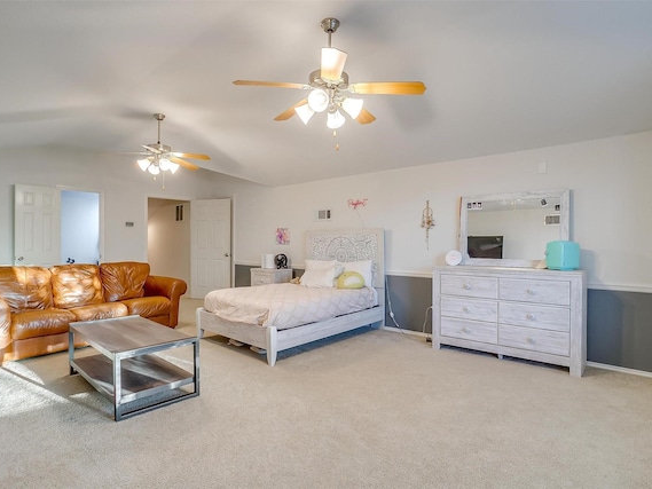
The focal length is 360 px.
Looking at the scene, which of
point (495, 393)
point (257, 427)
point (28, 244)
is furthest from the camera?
point (28, 244)

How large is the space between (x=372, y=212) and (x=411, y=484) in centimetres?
381

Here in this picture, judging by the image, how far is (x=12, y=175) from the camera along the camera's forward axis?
5.16 metres

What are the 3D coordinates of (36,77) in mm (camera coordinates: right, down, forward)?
(-2364, -1363, 2923)

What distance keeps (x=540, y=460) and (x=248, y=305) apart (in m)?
2.70

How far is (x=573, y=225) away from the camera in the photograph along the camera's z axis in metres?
3.72

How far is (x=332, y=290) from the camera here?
179 inches

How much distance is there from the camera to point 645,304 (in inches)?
132

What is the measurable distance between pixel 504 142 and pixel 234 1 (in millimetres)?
3032

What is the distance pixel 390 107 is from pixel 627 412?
10.3ft

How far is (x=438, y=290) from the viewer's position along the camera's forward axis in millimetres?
4124

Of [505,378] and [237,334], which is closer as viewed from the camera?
[505,378]

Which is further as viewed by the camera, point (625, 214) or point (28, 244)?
point (28, 244)

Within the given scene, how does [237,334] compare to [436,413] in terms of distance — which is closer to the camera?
[436,413]

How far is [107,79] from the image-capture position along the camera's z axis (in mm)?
3135

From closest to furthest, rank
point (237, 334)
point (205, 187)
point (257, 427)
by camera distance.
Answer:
point (257, 427) → point (237, 334) → point (205, 187)

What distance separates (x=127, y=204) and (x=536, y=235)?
20.9ft

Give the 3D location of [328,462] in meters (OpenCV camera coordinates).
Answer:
(0.01, 1.20, 2.00)

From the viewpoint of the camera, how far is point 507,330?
145 inches

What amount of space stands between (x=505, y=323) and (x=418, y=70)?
2568mm

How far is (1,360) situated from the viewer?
339 cm

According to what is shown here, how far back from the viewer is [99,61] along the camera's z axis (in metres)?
2.79

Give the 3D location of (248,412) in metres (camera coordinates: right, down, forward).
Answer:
(-0.55, 1.19, 2.55)
